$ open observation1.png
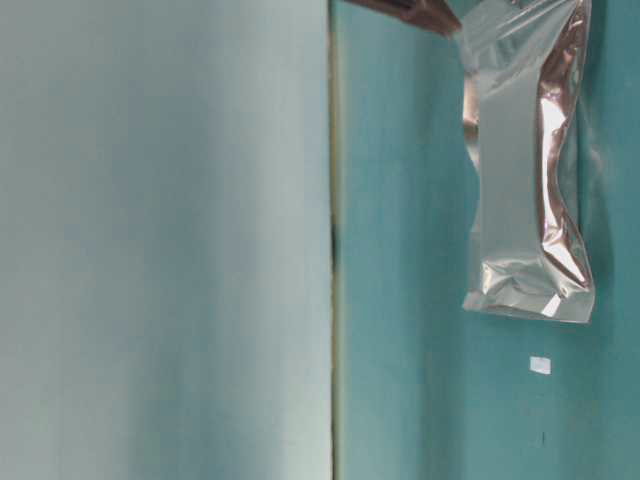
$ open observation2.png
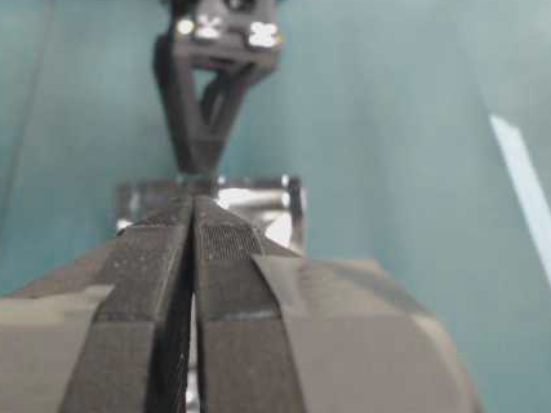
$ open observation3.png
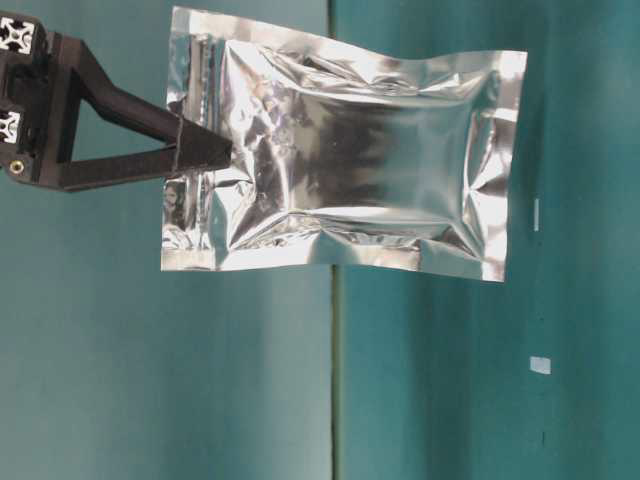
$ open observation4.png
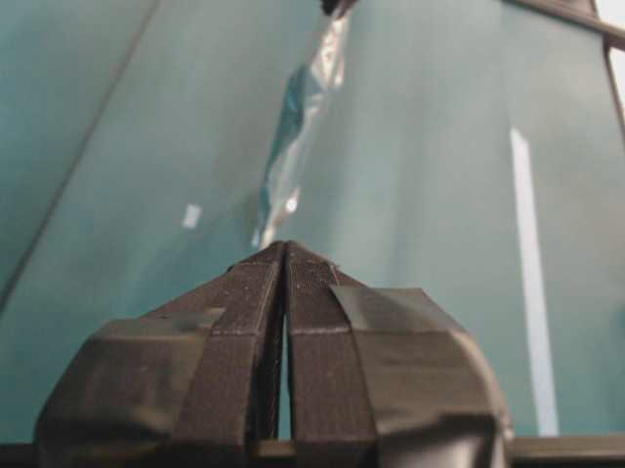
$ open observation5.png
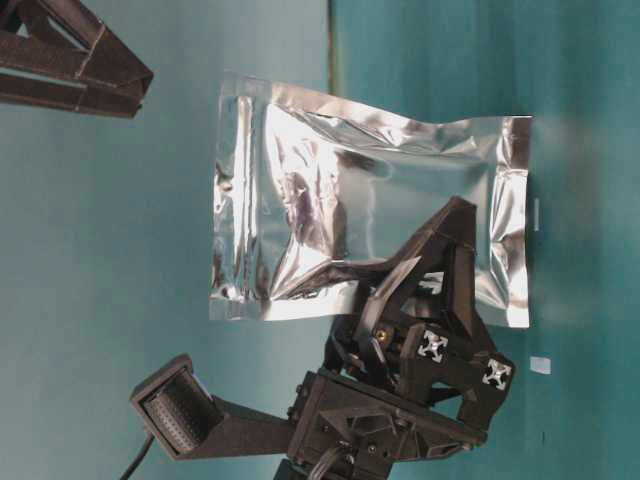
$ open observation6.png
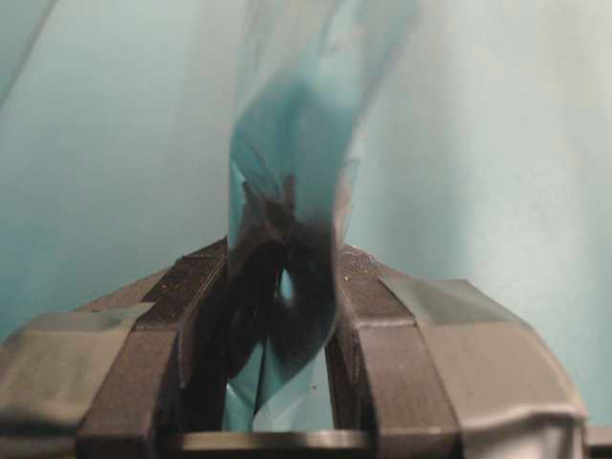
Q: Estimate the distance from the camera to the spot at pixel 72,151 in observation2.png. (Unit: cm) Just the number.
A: 57.4
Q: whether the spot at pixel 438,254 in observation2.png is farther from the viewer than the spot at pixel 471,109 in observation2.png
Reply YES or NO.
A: NO
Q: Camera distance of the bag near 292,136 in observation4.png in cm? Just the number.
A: 47.5
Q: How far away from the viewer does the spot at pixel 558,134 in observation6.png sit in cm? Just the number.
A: 21.9
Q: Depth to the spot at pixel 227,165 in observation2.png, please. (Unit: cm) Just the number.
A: 56.4
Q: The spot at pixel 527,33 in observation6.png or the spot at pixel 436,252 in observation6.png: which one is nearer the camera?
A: spot at pixel 436,252 in observation6.png
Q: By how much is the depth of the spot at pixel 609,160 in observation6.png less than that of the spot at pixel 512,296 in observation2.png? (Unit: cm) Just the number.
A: 27.5
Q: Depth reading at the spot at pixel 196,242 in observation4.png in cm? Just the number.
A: 41.5
